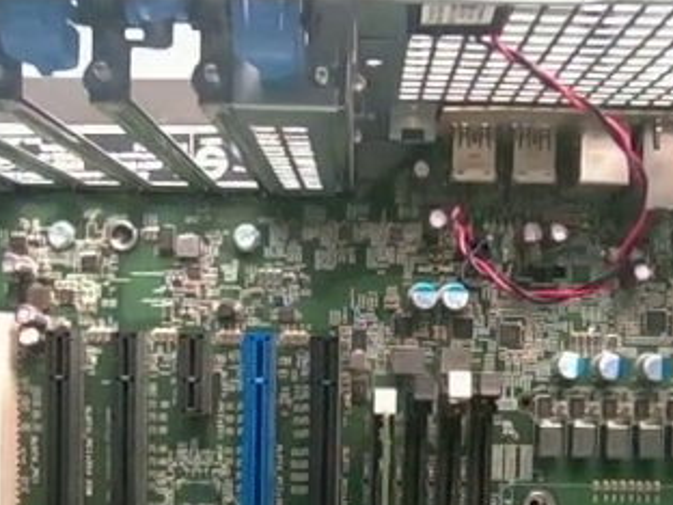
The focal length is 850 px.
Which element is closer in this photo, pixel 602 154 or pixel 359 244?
pixel 602 154

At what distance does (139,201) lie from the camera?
10.72 inches

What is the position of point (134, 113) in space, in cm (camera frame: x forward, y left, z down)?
(17.4, 4.0, -2.7)

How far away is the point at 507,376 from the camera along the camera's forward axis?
0.866 feet

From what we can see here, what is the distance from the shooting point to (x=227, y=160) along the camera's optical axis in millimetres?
227

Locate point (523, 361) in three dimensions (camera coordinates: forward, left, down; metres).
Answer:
(0.264, -0.059, 0.034)

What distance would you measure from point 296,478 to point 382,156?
104 millimetres

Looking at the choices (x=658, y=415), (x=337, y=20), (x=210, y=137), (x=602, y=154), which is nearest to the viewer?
(x=337, y=20)

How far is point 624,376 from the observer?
262 millimetres

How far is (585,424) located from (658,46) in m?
0.121

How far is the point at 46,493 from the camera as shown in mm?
255

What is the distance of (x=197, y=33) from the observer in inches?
6.39

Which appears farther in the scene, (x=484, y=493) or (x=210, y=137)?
(x=484, y=493)

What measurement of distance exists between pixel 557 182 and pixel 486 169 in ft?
0.076

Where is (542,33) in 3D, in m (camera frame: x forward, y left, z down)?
(0.179, -0.042, -0.045)

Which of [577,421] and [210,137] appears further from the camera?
[577,421]

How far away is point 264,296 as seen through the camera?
10.57 inches

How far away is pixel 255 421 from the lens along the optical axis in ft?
0.838

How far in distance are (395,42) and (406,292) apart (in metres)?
0.099

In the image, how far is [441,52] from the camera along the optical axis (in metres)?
0.195

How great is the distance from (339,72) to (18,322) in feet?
0.482

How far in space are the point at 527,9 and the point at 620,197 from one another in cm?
13.5

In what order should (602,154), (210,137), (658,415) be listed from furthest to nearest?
1. (658,415)
2. (602,154)
3. (210,137)
